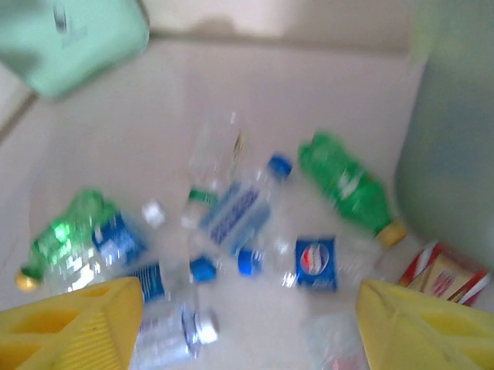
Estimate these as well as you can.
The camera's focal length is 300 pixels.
Query: When the green bottle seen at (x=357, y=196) is moved to the white ribbed cap seen at (x=206, y=319), does it go right or left in the photo?
Result: Left.
Query: With the green bottle as the reference, is the white ribbed cap seen at (x=206, y=319) down or up on screen?
Result: Down.
Query: Would advancing the gripper 100 millimeters along its pointing direction carry the fingertips beyond the point level with the white ribbed cap seen at (x=206, y=319)?
Result: Nope.
